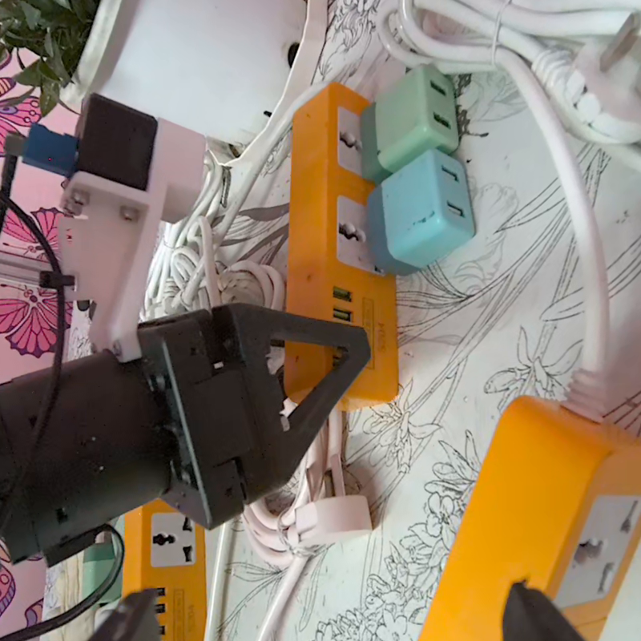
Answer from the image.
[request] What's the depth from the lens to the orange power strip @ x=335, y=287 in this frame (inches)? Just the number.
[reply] 10.0
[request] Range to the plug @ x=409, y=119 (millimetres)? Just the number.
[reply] 261
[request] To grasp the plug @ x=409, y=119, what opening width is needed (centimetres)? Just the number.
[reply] 4.9
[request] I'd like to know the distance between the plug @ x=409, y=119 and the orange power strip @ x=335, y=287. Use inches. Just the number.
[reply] 3.3
